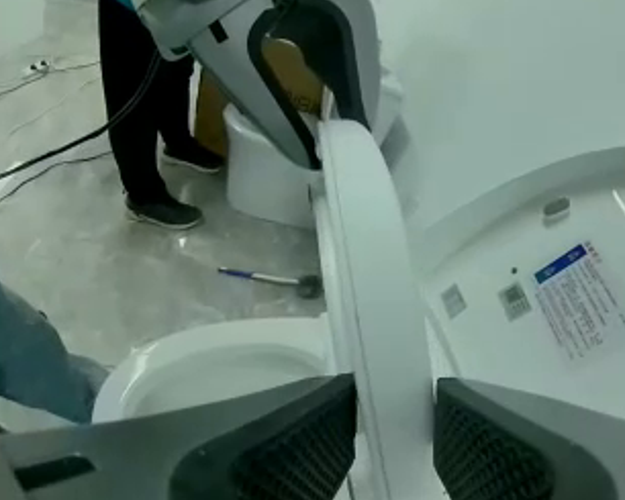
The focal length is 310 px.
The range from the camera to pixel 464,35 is 0.823 m.
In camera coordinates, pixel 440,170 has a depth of 0.840 m.
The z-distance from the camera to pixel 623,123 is 0.305 m.
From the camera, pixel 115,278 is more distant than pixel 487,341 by 0.607 m.
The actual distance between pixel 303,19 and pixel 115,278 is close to 1.082 m.
